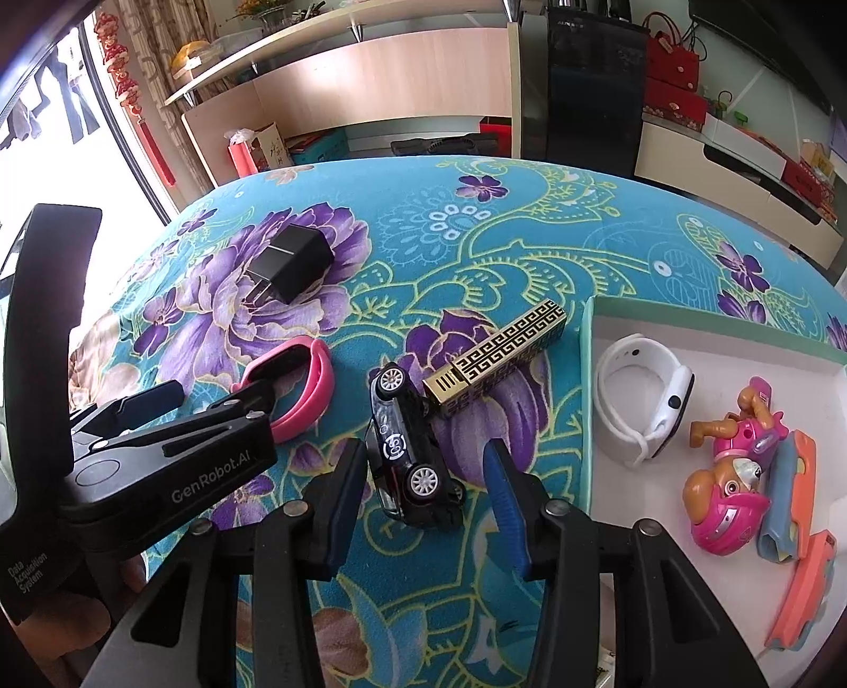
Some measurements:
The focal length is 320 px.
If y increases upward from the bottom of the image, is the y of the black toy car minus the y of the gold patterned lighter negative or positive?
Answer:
negative
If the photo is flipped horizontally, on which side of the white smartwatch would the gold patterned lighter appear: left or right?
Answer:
right
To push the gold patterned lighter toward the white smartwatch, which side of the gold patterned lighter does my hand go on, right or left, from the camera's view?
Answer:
left
